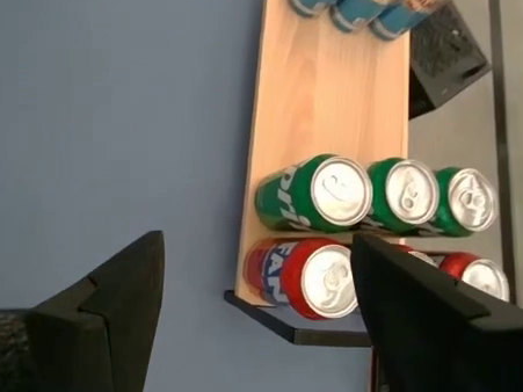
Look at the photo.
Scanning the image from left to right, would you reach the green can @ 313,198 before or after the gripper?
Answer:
after
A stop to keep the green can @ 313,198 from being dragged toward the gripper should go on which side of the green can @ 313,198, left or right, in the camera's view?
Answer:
left
